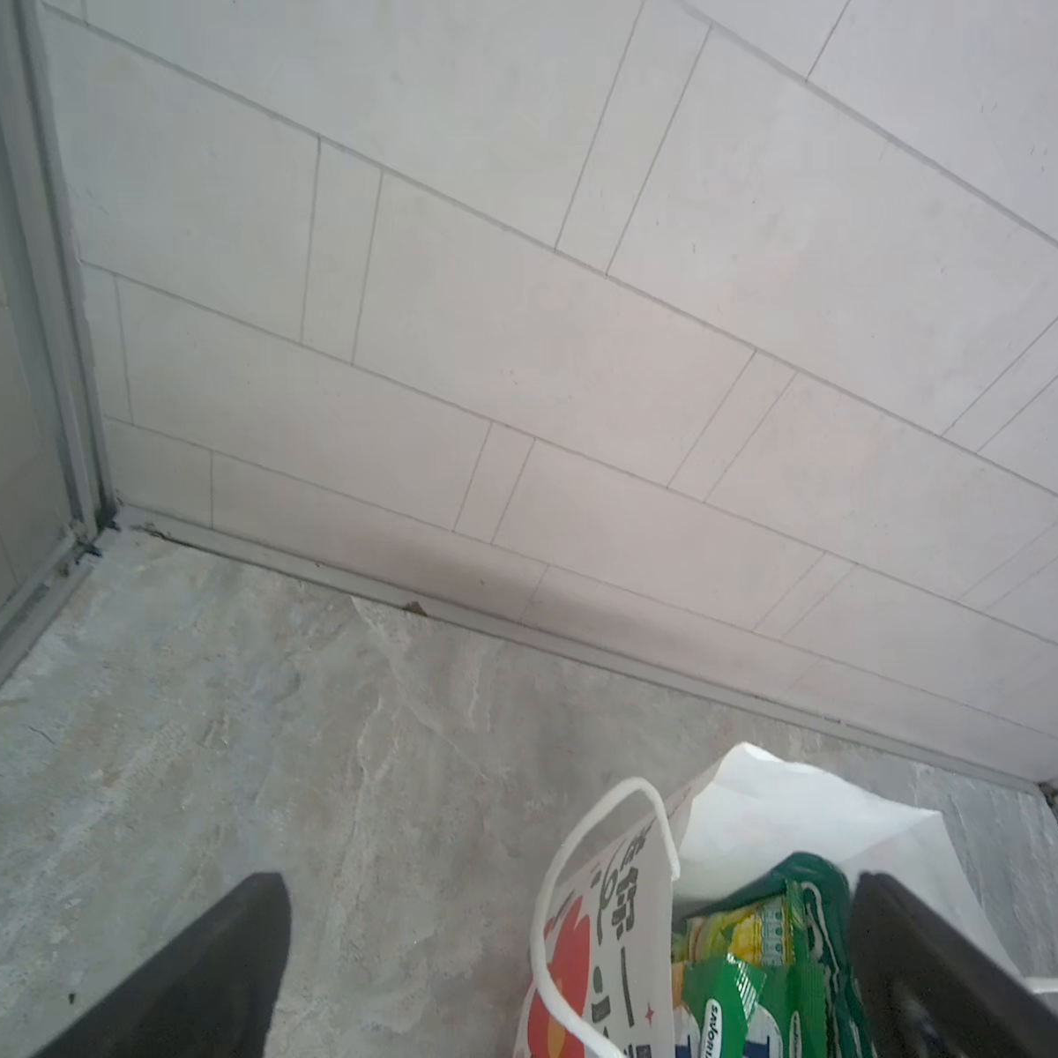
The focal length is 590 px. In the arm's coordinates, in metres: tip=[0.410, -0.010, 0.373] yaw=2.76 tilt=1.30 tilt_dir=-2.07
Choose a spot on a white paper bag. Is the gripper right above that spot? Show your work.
White paper bag: at (757, 809)
Where the gripper would land: below the image
Gap right in the image ~ 0.165 m
Gap up in the image ~ 0.104 m
Image right, in the arm's axes = (cos(yaw), sin(yaw)) = (cos(2.76), sin(2.76)) = (-0.928, 0.372)
Image up, in the arm's axes = (-sin(yaw), cos(yaw)) = (-0.372, -0.928)
Move = gap right * image right + gap up * image up = 0.165 * (-0.928, 0.372) + 0.104 * (-0.372, -0.928) = (-0.192, -0.035) m
New position = tip + move = (0.410, -0.010) + (-0.192, -0.035) = (0.218, -0.045) m
Distance to move = sqrt((-0.192)**2 + (-0.035)**2) = 0.195 m
Lined up (within 0.02 m)? 0.195 >= 0.02, so no
